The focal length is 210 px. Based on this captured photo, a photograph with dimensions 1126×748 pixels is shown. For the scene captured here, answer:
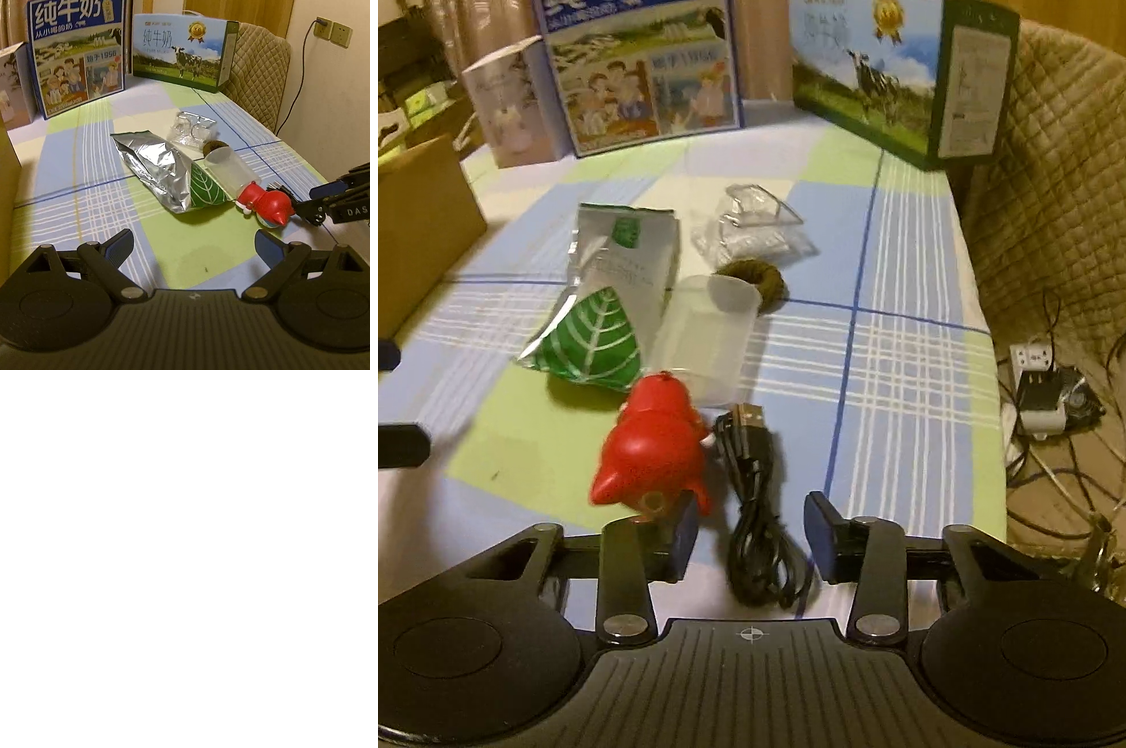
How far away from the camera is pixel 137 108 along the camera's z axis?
1.444 feet

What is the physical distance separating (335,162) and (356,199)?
0.753 meters

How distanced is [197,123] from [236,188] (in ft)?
0.445

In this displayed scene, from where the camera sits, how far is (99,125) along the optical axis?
388 mm

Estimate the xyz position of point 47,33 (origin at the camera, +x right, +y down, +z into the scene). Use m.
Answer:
(-0.278, -0.295, 0.269)

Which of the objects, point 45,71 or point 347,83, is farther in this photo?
point 347,83

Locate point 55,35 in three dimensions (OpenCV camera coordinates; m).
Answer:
(-0.266, -0.297, 0.286)

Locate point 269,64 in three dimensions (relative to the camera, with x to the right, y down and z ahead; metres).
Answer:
(0.340, -0.494, 0.718)

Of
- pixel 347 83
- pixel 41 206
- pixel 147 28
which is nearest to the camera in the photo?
pixel 41 206

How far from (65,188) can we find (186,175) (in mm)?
178

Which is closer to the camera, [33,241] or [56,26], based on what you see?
[33,241]

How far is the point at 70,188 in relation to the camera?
10.79 inches

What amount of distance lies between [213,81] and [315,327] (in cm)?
56.0

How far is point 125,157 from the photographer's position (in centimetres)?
29.7

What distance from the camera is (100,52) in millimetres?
389

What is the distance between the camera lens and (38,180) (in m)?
0.276

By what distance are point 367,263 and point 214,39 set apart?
554 mm

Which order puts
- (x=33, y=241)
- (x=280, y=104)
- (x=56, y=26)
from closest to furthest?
(x=33, y=241), (x=56, y=26), (x=280, y=104)

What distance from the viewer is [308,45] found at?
63.2 cm

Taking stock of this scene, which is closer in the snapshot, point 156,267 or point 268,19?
point 156,267

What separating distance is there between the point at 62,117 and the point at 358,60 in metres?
0.943

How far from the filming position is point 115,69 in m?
0.446

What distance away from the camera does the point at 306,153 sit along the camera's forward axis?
0.858m
